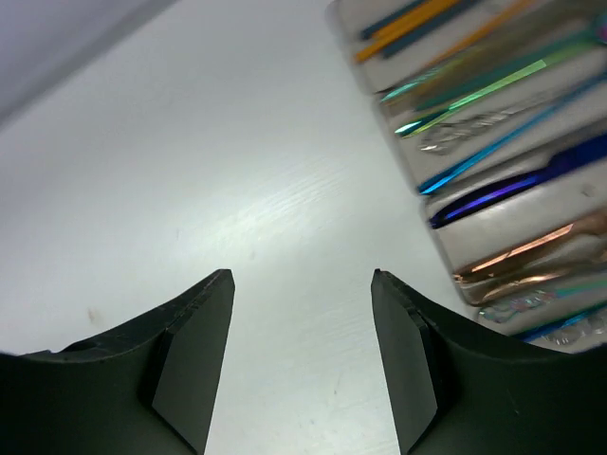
In the depth comparison of point 497,30 and point 282,423, the closer one is point 497,30.
In camera coordinates, point 133,241 has a depth of 38.6 centimeters.
The picture puts point 469,108 at a depth of 29.4 centimeters.
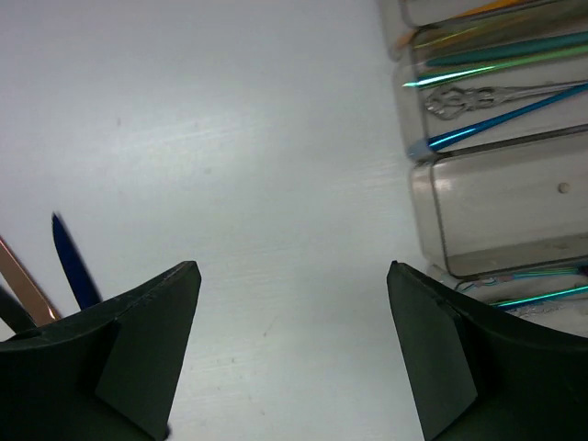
In camera coordinates, point 125,263 has a depth of 30.8 centimeters.
The picture puts point 326,218 at a depth of 29.1 centimeters.
